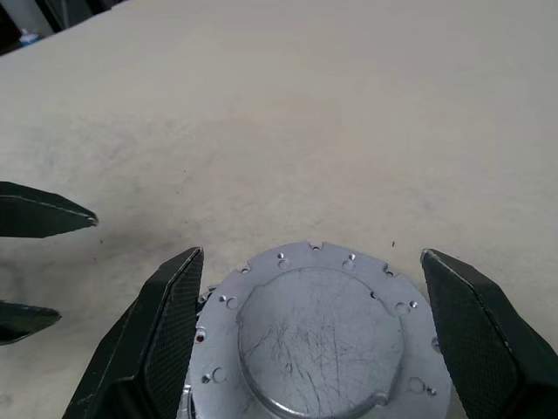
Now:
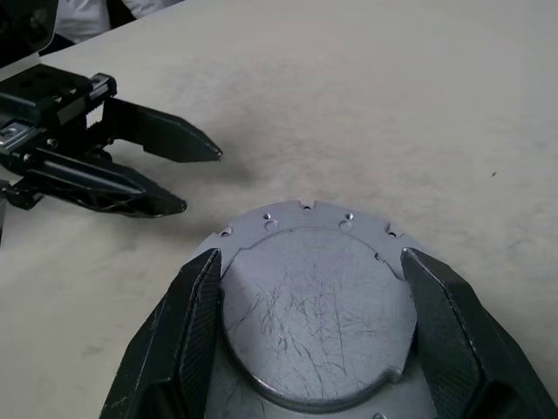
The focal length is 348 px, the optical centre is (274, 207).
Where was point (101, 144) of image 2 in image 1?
out of view
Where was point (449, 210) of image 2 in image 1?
hidden
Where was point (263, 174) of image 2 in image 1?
hidden
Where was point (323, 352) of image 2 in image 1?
moved
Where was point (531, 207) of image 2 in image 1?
hidden
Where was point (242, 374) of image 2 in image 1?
on the gripper
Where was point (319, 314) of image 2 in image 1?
moved
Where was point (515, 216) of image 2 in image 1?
hidden
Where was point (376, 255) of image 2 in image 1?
moved
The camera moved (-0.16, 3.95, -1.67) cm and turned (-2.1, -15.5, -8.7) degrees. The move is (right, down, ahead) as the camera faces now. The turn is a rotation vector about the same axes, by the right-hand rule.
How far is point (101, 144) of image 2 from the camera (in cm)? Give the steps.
In image 1: out of view, so can't triangulate
Depth ≈ 18.7 cm
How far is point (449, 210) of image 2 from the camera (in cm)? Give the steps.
In image 1: hidden, so can't triangulate
Depth ≈ 15.4 cm
